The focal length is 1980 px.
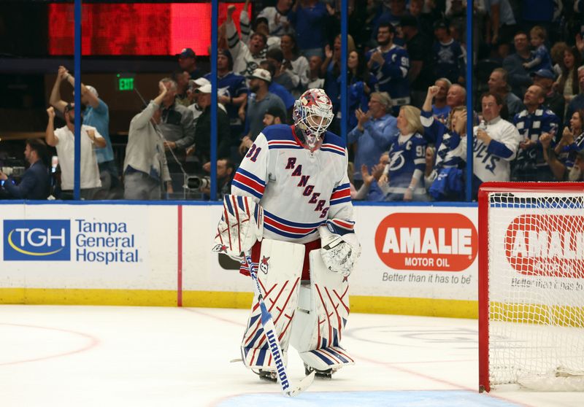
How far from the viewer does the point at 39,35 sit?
16219 millimetres

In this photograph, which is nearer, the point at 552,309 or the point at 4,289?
the point at 552,309

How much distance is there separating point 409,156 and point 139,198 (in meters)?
2.32

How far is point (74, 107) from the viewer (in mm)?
16141

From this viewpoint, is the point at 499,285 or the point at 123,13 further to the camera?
the point at 123,13

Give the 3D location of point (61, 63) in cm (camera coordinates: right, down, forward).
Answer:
(-188, -115, 1619)

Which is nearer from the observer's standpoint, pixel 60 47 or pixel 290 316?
pixel 290 316

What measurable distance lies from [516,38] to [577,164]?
127 centimetres

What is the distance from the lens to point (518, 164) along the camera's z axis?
1435 cm

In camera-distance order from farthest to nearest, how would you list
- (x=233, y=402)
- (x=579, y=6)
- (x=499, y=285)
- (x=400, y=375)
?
1. (x=579, y=6)
2. (x=499, y=285)
3. (x=400, y=375)
4. (x=233, y=402)

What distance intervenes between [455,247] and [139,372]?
522 centimetres

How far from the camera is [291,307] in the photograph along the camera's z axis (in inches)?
346

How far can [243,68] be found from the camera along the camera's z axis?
16156 millimetres

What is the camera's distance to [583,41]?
14.2m

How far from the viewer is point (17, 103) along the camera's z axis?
16281 mm

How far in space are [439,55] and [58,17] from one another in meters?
3.23

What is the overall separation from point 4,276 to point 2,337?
12.3ft

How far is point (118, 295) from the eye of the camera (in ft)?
51.3

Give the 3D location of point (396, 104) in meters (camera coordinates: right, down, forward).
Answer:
(0.81, -0.77, 15.41)

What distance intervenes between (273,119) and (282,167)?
703 cm

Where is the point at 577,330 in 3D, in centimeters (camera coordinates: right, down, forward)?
(149, 66, 1035)

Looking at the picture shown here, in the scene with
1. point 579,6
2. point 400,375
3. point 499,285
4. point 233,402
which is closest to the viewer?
point 233,402

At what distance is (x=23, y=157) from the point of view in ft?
53.3
